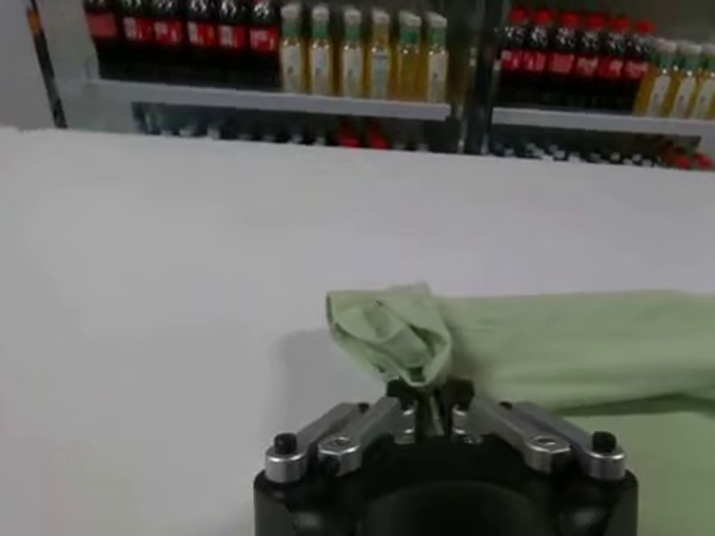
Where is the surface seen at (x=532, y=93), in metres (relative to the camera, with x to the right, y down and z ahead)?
(0.470, -0.466, 1.256)

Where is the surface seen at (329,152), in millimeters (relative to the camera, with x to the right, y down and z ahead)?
(-30, -131, 551)

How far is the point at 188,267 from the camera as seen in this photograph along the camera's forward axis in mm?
334

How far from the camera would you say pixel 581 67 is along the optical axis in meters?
1.219

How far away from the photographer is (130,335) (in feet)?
0.893

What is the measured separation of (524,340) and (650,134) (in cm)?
157.0

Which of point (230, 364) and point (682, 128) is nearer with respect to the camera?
point (230, 364)

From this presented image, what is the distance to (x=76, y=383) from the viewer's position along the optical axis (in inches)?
9.49

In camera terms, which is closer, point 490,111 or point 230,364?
point 230,364

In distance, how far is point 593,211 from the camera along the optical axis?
17.97 inches

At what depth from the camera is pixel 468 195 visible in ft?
1.544

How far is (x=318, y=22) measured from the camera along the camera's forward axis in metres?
1.167

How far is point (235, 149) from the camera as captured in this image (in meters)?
0.540

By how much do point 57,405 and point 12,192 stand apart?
26.6 centimetres

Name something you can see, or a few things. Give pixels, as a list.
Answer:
- shirt (395,329)

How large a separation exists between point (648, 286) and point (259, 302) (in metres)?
0.281

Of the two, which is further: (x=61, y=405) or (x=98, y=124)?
(x=98, y=124)

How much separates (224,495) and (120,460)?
0.048 m
